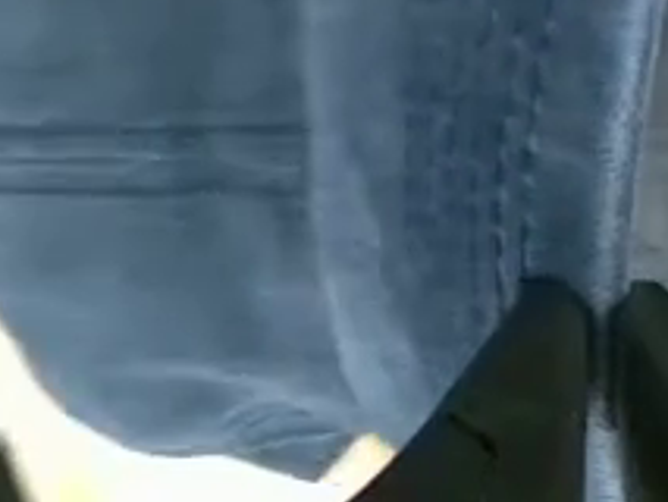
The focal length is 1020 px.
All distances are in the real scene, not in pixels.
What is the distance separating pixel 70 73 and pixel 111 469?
0.203 m

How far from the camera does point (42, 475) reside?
402 millimetres

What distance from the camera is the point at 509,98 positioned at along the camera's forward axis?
4.96 inches

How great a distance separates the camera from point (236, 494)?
12.99 inches

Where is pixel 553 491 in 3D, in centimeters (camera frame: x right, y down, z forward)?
(1.4, 1.5, 6.3)

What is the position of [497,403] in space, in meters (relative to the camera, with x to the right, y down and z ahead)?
(0.012, 0.011, 0.076)

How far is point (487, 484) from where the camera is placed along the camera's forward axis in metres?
0.065

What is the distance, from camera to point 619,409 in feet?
0.299

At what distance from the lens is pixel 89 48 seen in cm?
19.6

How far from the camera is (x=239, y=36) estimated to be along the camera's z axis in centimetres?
18.1

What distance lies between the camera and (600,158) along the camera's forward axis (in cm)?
11.3

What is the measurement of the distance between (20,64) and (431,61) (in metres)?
0.097

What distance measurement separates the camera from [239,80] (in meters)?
0.183

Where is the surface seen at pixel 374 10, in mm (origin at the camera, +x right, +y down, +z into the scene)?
(6, -35, 147)

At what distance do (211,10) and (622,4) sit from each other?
9.0 cm
